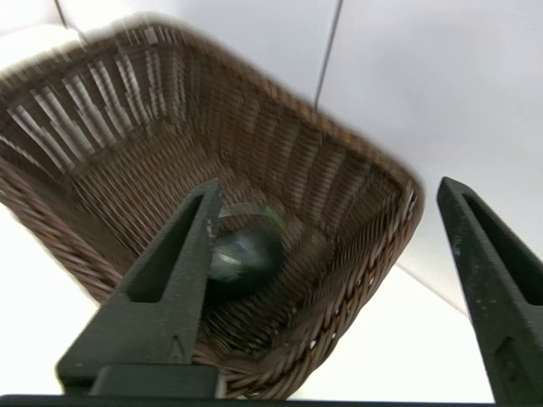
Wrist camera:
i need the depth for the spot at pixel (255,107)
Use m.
Approximately 0.317m.
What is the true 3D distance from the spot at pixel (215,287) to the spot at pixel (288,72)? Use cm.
18.2cm or so.
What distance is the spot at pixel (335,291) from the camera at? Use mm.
Maybe 216mm.
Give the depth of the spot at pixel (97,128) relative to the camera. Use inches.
It's 13.4in away.
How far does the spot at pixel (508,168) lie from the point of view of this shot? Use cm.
The spot at pixel (508,168) sits about 22.2cm away.
